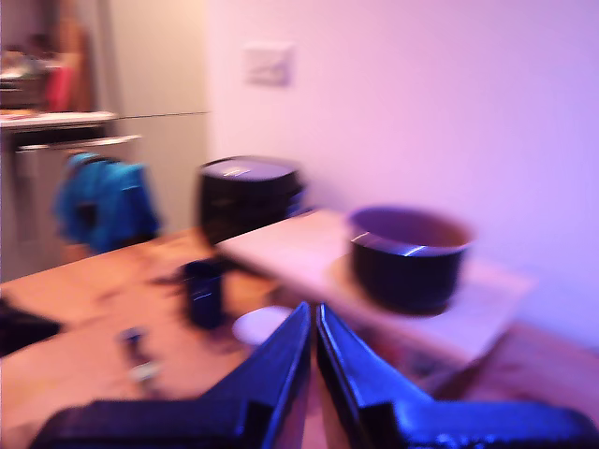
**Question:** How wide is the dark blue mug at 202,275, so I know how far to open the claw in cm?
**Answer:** 6 centimetres

